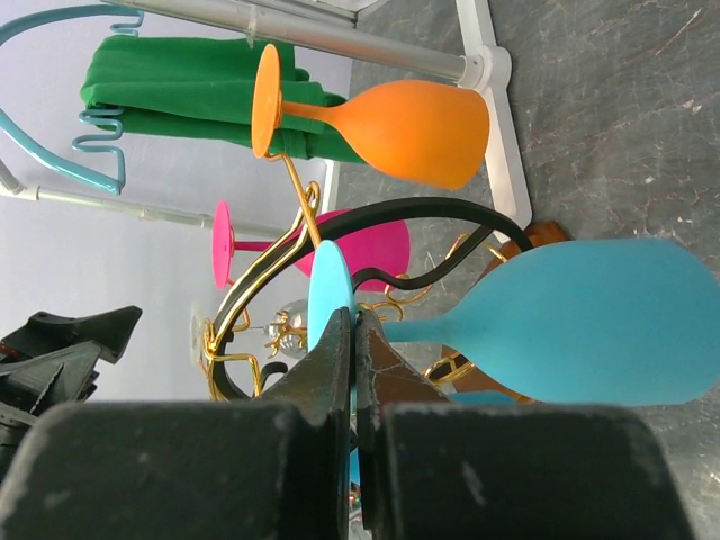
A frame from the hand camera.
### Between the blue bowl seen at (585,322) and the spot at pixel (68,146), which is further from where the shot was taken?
the spot at pixel (68,146)

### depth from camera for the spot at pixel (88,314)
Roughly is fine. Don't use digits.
eighty centimetres

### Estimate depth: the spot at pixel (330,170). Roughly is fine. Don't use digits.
ninety centimetres

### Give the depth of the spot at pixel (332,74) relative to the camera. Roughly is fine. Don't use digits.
eighty-eight centimetres

